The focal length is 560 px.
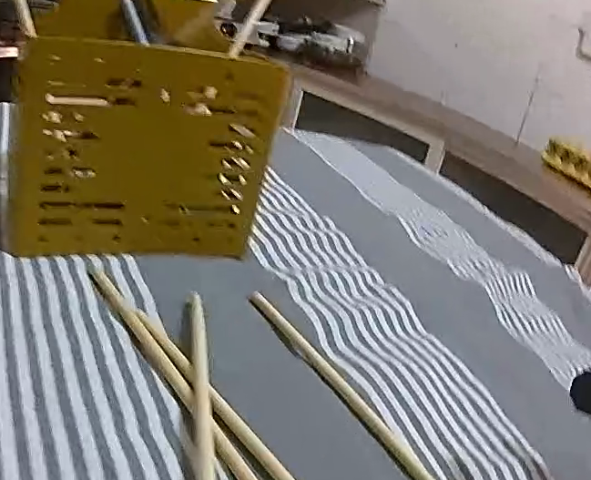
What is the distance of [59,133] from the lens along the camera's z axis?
0.28m

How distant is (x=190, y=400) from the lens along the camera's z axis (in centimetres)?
22.2

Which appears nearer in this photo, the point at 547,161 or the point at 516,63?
the point at 547,161

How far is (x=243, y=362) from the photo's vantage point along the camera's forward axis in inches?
10.32

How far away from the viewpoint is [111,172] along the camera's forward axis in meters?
0.30

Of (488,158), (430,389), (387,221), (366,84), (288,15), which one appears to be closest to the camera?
(430,389)

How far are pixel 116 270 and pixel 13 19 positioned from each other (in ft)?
4.10

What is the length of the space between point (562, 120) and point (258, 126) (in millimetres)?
1798

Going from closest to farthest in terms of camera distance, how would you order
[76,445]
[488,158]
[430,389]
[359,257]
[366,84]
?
[76,445] < [430,389] < [359,257] < [488,158] < [366,84]

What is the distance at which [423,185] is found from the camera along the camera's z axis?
2.225ft

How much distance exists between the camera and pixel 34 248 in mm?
295

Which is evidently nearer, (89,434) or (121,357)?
(89,434)

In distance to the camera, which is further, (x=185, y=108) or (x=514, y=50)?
(x=514, y=50)

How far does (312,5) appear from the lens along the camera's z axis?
2222 mm

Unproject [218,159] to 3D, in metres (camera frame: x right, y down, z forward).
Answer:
(-0.044, -0.047, 0.329)

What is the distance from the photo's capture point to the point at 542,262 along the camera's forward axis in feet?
1.82

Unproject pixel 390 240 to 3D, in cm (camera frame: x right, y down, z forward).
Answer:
(8.0, -0.1, 46.9)

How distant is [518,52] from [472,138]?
0.66m

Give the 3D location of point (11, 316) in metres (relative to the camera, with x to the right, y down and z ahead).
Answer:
(-0.132, 0.033, 0.238)

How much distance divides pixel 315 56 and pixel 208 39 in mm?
1716

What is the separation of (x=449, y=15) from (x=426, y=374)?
1976 millimetres

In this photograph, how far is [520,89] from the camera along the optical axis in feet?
6.12

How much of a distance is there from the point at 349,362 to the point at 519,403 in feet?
0.38
